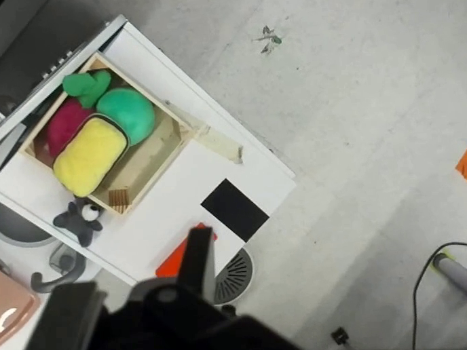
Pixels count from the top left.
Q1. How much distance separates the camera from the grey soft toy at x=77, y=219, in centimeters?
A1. ~57.9 centimeters

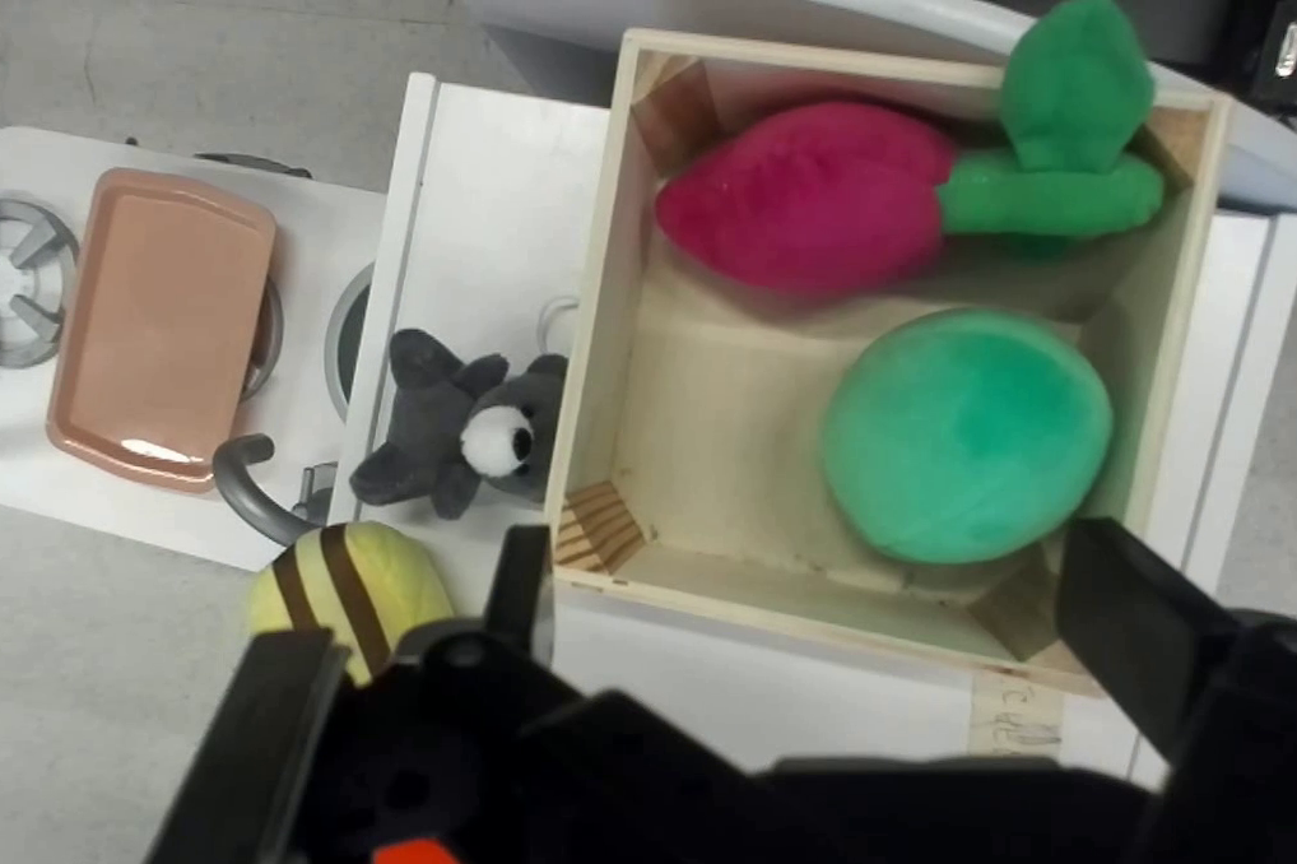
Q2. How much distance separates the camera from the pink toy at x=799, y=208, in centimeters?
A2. ~20.8 centimeters

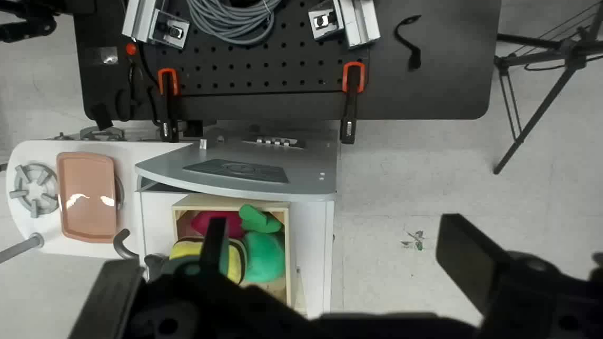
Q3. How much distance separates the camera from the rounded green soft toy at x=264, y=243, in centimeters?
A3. ~41.3 centimeters

